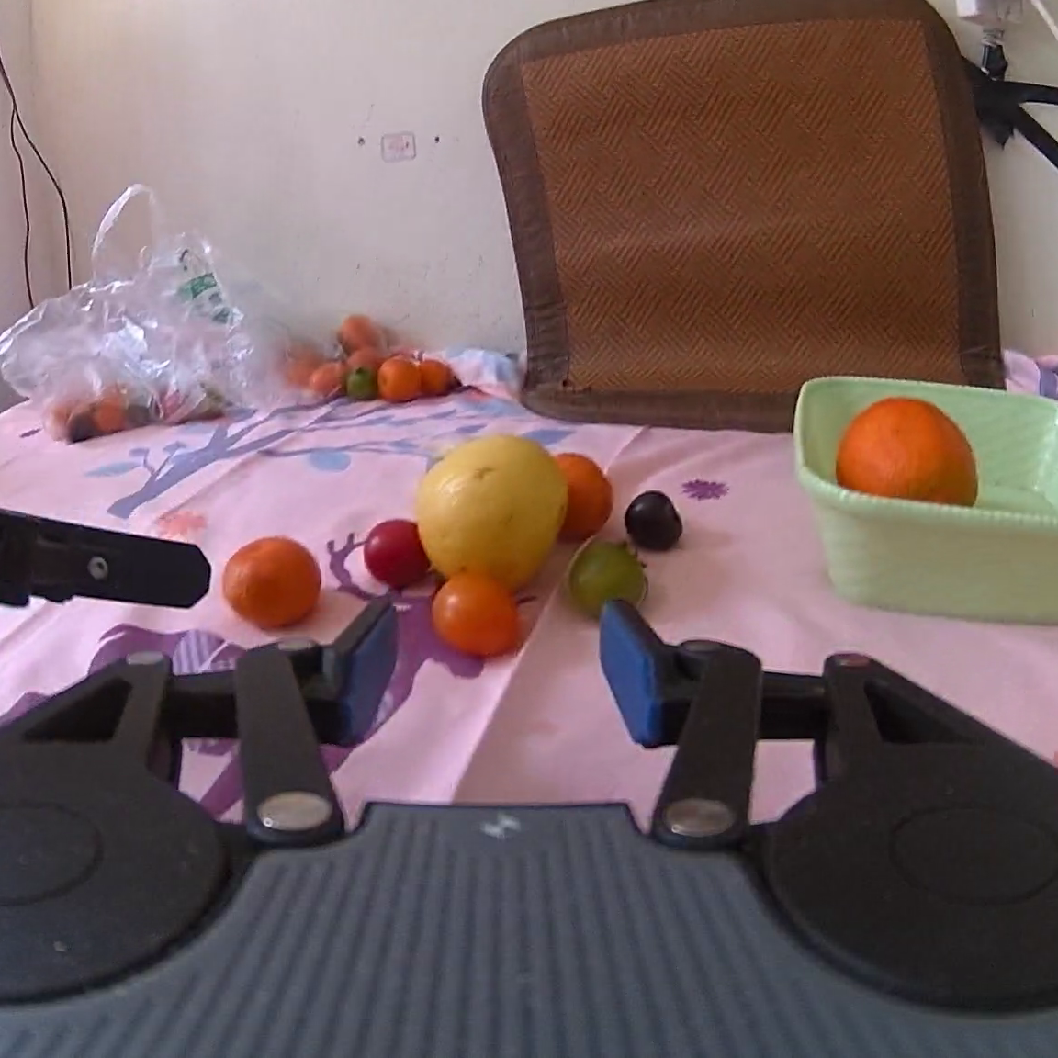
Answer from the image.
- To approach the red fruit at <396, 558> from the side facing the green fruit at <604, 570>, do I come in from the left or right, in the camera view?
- Right.
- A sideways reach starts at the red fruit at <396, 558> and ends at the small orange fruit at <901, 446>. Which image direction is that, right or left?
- Right.
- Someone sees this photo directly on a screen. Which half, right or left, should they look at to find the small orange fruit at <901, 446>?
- Right.
